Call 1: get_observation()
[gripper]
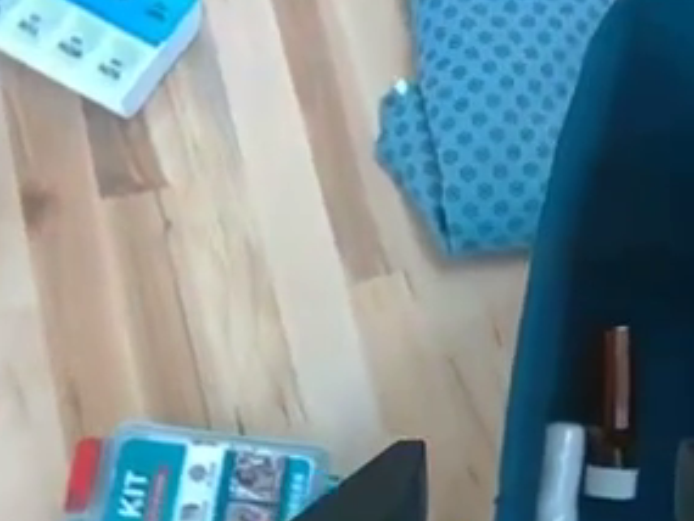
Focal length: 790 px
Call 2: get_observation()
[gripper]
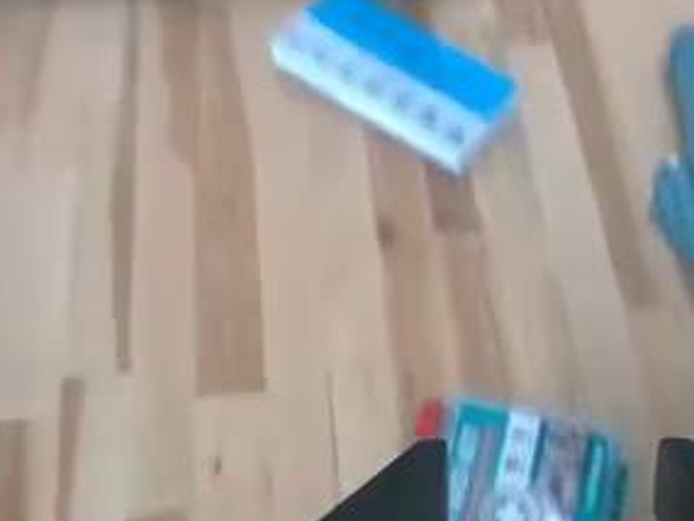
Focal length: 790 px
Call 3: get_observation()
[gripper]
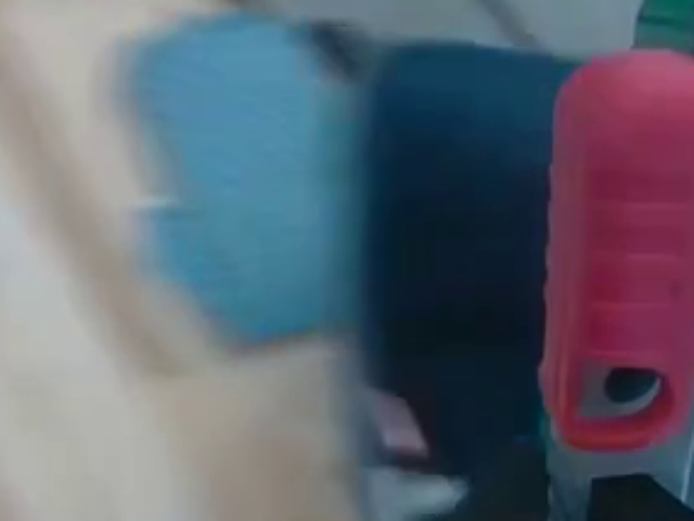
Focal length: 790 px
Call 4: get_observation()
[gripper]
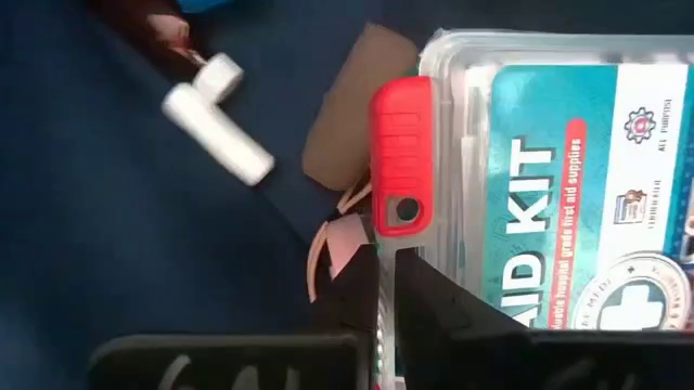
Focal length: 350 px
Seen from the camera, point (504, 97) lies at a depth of 0.091 m.
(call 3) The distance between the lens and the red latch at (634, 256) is 0.080 m.
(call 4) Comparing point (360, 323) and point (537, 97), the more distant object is point (537, 97).
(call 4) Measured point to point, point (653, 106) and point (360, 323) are 0.099 m apart.
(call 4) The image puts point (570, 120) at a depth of 0.093 m.
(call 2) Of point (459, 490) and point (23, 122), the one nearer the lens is point (459, 490).
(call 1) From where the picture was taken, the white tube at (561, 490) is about 0.433 m away.
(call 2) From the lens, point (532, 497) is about 0.454 m away.
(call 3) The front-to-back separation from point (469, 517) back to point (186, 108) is 0.534 m.
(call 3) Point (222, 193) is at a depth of 0.564 m.
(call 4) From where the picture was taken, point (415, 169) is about 0.093 m away.
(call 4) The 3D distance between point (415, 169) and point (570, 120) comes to 0.044 m.
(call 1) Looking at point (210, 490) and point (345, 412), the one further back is point (345, 412).
